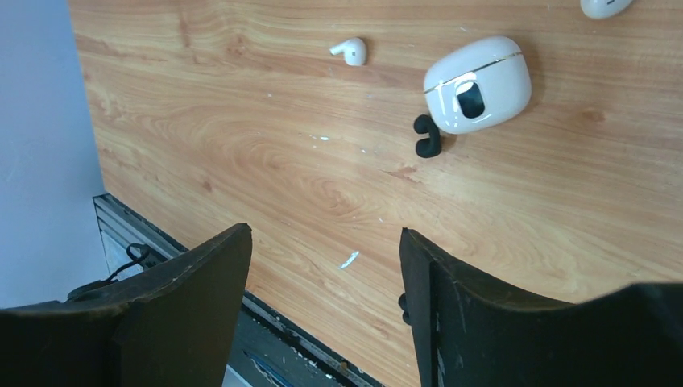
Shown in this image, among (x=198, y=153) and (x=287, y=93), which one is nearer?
(x=287, y=93)

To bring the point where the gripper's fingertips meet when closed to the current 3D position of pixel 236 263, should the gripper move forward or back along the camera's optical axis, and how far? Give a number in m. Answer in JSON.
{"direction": "back", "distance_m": 0.023}

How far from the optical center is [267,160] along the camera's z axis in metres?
0.331

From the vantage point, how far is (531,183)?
19.5 centimetres

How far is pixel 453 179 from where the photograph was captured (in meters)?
0.223

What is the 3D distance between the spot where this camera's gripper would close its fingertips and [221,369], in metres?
0.064

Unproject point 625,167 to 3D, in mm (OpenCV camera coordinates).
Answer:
(141, -12, 168)

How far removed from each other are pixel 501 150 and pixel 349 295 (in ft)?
0.597

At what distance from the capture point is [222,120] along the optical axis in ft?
1.174

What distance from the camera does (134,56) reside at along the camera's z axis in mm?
437

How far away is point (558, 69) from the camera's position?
0.569 ft

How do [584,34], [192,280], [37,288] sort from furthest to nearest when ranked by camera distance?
[37,288] → [584,34] → [192,280]

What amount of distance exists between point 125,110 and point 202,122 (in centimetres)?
19.9

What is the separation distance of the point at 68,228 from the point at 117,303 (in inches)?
30.61

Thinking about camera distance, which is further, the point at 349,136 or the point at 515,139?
the point at 349,136

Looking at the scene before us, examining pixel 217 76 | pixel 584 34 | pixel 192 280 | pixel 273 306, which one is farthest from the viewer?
pixel 273 306

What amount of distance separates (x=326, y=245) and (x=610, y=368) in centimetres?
27.8

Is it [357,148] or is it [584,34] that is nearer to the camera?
[584,34]

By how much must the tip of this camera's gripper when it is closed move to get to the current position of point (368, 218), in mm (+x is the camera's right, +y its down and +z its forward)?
(30, 4, 125)

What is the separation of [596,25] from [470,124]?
70 mm

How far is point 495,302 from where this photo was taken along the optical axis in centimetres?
6.1

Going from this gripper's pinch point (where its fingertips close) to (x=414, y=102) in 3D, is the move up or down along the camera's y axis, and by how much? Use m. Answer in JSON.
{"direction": "up", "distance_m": 0.076}

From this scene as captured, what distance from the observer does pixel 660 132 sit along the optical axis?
0.157 metres

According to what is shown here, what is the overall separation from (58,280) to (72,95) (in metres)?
0.368

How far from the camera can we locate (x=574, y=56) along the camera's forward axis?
0.551ft

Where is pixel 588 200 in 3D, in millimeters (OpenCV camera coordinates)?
(132, 5, 180)

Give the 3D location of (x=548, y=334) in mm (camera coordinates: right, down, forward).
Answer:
(30, 20, 49)
